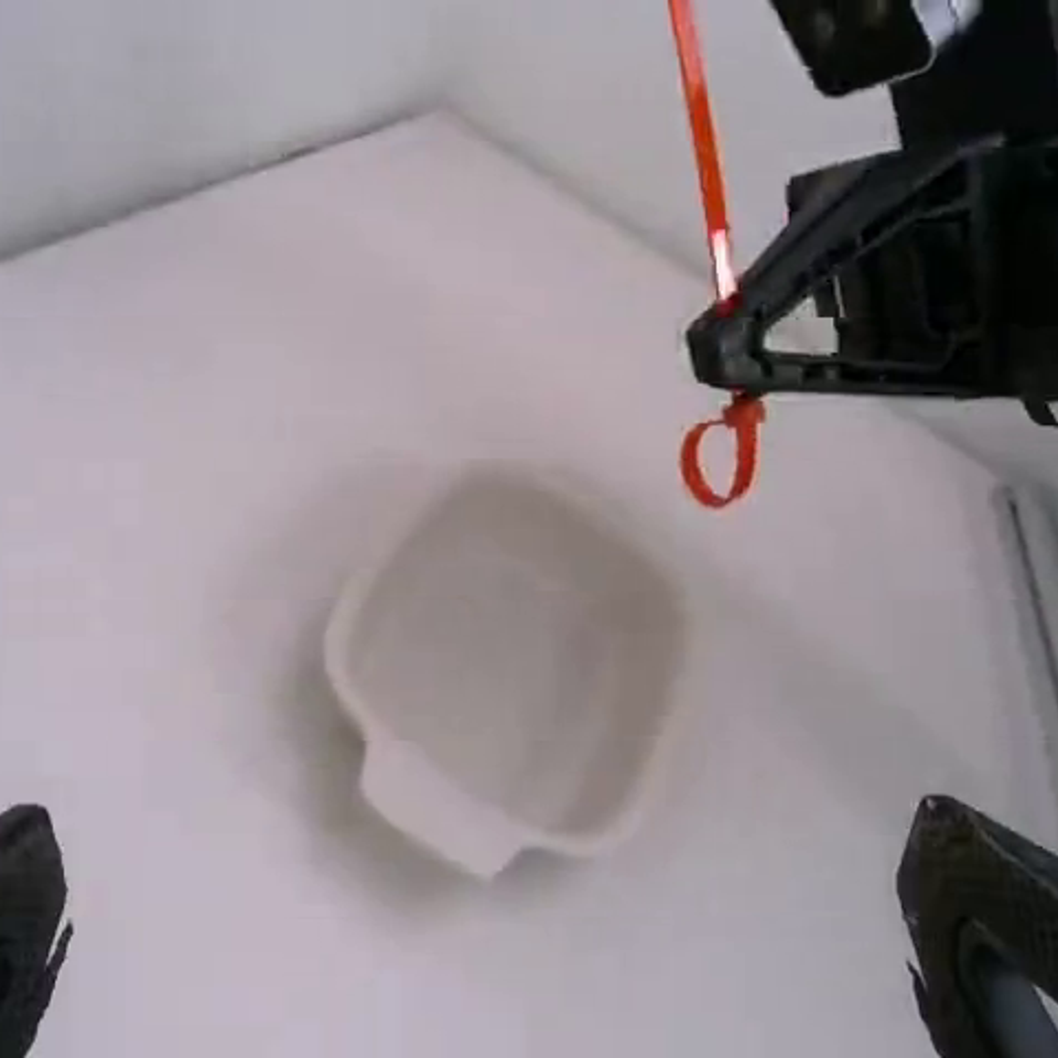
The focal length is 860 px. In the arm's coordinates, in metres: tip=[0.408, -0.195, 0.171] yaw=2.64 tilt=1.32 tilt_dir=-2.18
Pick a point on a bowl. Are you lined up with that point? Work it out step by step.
Bowl: pixel (505, 668)
Where the gripper would land if lowered vertically: below the image
Error right in the image ≈ 0.092 m
Error up in the image ≈ 0.207 m
Image right, in the arm's axes = (cos(yaw), sin(yaw)) = (cos(2.64), sin(2.64)) = (-0.877, 0.481)
Image up, in the arm's axes = (-sin(yaw), cos(yaw)) = (-0.481, -0.877)
Move = error right × image right + error up × image up = 0.092 × (-0.877, 0.481) + 0.207 × (-0.481, -0.877) = (-0.180, -0.137) m
Goal = tip + move = (0.408, -0.195) + (-0.180, -0.137) = (0.228, -0.332) m
Distance to move = √((-0.180)² + (-0.137)²) = 0.226 m
Lined up (within 0.02 m)? 0.226 ≥ 0.02, so no
